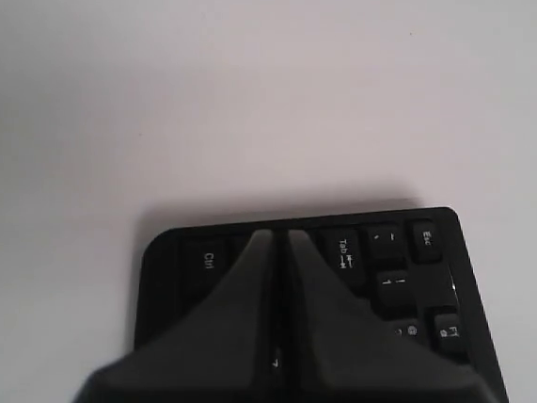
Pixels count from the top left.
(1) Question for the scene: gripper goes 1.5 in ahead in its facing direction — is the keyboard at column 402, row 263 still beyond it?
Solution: Yes
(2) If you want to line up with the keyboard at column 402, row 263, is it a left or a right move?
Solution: Right
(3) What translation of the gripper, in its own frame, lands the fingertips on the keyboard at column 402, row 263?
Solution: 2.1 in right, 1.4 in down, 2.7 in forward
